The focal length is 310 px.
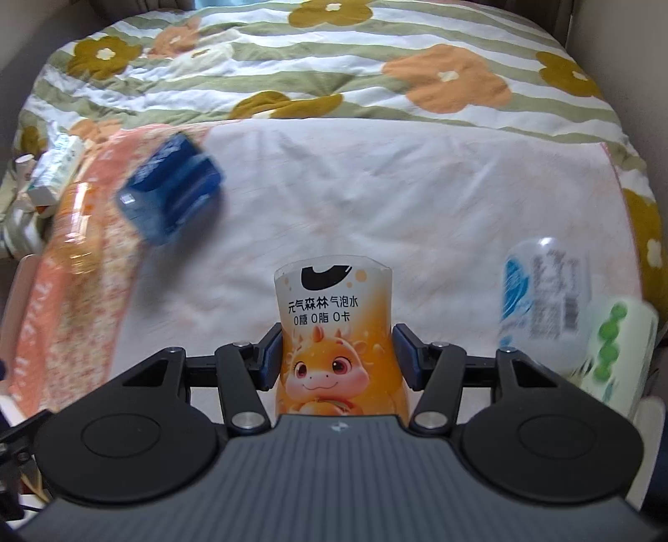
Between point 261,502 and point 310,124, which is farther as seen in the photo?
point 310,124

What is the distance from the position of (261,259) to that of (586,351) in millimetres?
235

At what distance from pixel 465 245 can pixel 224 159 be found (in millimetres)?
231

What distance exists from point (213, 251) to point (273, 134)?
0.131 m

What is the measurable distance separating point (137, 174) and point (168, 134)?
0.444 feet

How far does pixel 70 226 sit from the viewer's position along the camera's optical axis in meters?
0.222

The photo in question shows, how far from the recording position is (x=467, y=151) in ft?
0.836

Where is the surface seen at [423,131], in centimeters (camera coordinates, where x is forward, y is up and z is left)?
(27.2, 11.8, -8.1)

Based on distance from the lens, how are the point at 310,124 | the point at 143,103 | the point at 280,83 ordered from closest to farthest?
1. the point at 310,124
2. the point at 280,83
3. the point at 143,103

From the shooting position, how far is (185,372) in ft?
0.259

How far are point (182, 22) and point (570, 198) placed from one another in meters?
1.369

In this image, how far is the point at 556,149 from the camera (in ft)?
0.808

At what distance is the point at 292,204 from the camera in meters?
0.249

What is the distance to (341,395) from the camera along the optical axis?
0.321 ft

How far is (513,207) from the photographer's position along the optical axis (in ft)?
0.742

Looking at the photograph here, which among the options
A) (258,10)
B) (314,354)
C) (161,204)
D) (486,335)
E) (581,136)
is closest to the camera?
(314,354)

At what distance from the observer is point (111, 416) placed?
0.047 m

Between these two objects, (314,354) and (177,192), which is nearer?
(314,354)

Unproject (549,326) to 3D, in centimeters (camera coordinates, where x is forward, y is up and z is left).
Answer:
(13.6, -3.8, -11.4)

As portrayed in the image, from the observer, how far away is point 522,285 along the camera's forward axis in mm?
159

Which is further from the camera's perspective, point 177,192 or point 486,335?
point 177,192

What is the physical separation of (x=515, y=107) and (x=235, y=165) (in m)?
0.559

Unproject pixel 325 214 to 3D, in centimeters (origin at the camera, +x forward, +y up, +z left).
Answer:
(24.1, 3.2, 1.0)
